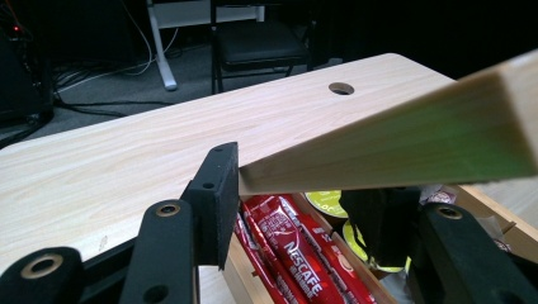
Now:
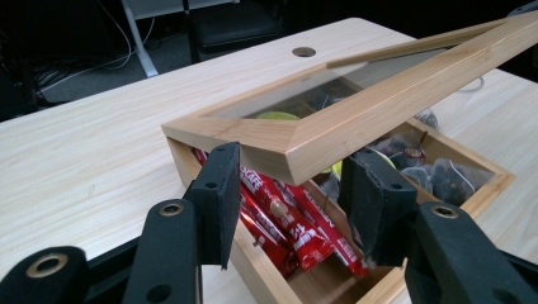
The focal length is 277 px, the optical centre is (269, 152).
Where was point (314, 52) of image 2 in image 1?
[352, 90]
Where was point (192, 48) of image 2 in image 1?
[214, 63]
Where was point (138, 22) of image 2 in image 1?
[162, 31]
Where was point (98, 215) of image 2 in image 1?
hidden
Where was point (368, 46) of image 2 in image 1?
[410, 87]
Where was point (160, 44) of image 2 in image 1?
[180, 54]
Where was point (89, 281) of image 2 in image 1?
on the gripper
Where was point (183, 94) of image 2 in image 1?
[211, 127]
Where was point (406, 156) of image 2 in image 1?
hidden
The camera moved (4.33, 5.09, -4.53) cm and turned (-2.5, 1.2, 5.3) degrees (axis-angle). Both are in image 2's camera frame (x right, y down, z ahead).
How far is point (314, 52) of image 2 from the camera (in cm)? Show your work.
Match in image 1: (352, 90)
Lens distortion: small
With the camera's turn undone = (352, 90) rotated by (2.5, -1.2, -5.3) degrees = (340, 70)
Parallax in x = 340 - 314 = 26 px
Pixels from centre = 340 - 269 = 71 px
Depth = (focal length · move right - pixels from centre · move ahead) / parallax = (277 · 4.33 - 71 · (-4.53)) / 26 = (1199.41 - (-321.63)) / 26 = 1521.04 / 26 = 58.5 cm
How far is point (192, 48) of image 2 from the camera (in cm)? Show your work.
Match in image 1: (214, 63)
Lens distortion: small
With the camera's turn undone = (214, 63) rotated by (2.5, -1.2, -5.3) degrees = (198, 55)
Parallax in y = 55 - 48 = 7 px, too small to triangulate
Depth by eye ≈ 123.0 cm
